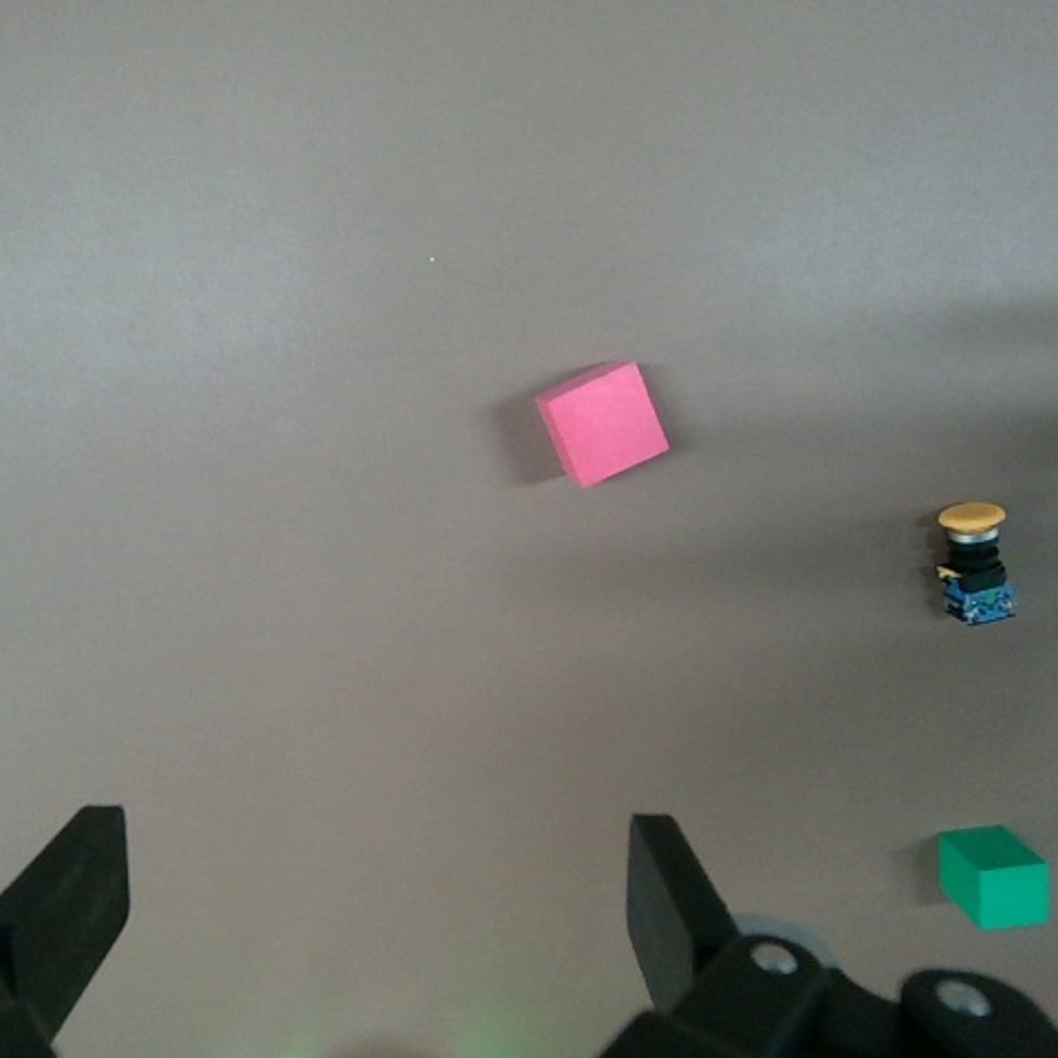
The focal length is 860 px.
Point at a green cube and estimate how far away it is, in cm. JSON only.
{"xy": [995, 876], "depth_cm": 60.9}
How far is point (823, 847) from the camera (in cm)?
65.5
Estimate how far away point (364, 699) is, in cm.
62.8
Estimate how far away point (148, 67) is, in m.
0.54
